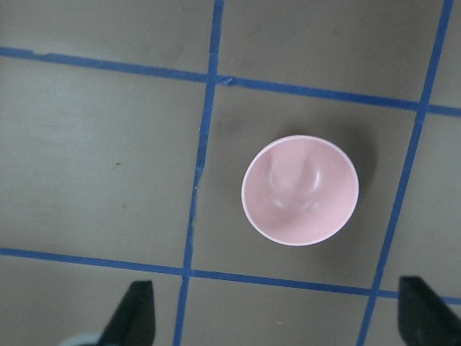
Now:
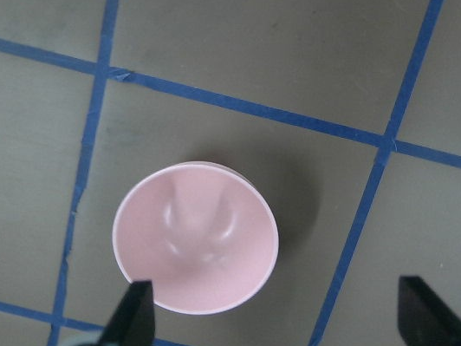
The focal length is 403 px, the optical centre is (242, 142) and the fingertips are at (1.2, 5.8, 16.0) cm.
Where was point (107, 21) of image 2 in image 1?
[213, 42]
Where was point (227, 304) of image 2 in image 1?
[324, 236]
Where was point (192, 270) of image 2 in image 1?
[290, 217]
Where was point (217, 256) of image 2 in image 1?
[307, 205]
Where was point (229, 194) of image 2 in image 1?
[312, 157]
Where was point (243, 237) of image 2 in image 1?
[327, 187]
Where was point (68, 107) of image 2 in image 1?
[188, 109]
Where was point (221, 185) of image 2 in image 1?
[306, 152]
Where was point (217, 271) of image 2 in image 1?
[308, 215]
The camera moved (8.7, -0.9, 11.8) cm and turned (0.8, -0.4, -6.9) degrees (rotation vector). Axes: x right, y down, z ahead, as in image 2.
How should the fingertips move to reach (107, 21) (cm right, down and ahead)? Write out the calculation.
Same point in image 1: (213, 42)
Lens distortion: small
Corrected for the turn = (213, 42) rotated by (-0.8, 0.4, 6.9) degrees = (228, 45)
Parallax in x = 228 − 107 = 121 px
Pixels from centre = 228 − 242 = -14 px
Depth = (focal length × move right − pixels from centre × move ahead) / parallax = (403 × 8.7 − (-14) × 11.8) / 121 = (3506.1 − (-165.2)) / 121 = 3671.3 / 121 = 30.3 cm
Right of the camera = (x − centre x) × depth / focal length = (107 − 242) × 30.3 / 403 = -10.2 cm
Down from the camera = (y − centre y) × depth / focal length = (21 − 142) × 30.3 / 403 = -9.1 cm
Offset = (right, down, depth) − fingertips = (-10.2, -9.1, 30.3) − (1.2, 5.8, 16.0) = (-11.4, -14.9, 14.3) cm
Between the fingers? no
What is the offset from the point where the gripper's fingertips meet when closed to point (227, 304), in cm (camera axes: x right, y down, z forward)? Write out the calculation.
Same point in image 1: (324, 236)
Lens distortion: small
Corrected for the turn = (324, 236) rotated by (-0.8, 0.4, 6.9) degrees = (315, 251)
Parallax in x = 315 − 227 = 88 px
Pixels from centre = 315 − 242 = 73 px
Depth = (focal length × move right − pixels from centre × move ahead) / parallax = (403 × 8.7 − 73 × 11.8) / 88 = (3506.1 − 861.4) / 88 = 2644.7 / 88 = 30.1 cm
Right of the camera = (x − centre x) × depth / focal length = (227 − 242) × 30.1 / 403 = -1.1 cm
Down from the camera = (y − centre y) × depth / focal length = (304 − 142) × 30.1 / 403 = 12.1 cm
Offset = (right, down, depth) − fingertips = (-1.1, 12.1, 30.1) − (1.2, 5.8, 16.0) = (-2.3, 6.3, 14.1) cm
Between the fingers? no
